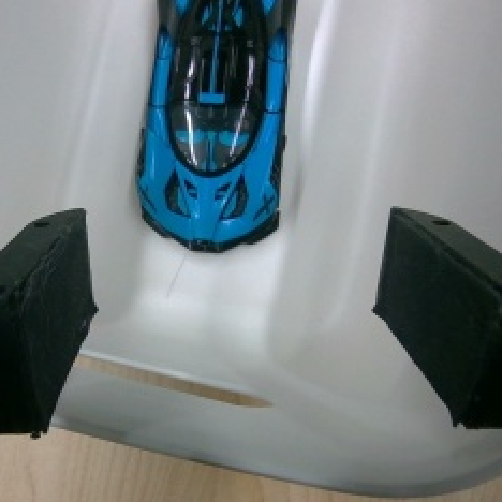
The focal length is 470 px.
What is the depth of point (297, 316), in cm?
20.7
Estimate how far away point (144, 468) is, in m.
0.232
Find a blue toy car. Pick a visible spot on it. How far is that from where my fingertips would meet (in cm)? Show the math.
Where the fingertips would meet: at (231, 237), depth ≈ 10.8 cm
Blue toy car: at (215, 119), depth ≈ 19.5 cm
Ahead = object depth - fingertip depth = 19.5 - 10.8 = 8.7 cm
Right of the fingertips ≈ -0.3 cm
Down from the fingertips ≈ -5.3 cm
Distance = √(ahead² + right² + down²) = √(8.7² + (-0.3)² + (-5.3)²) = 10.2 cm
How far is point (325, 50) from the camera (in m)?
0.221
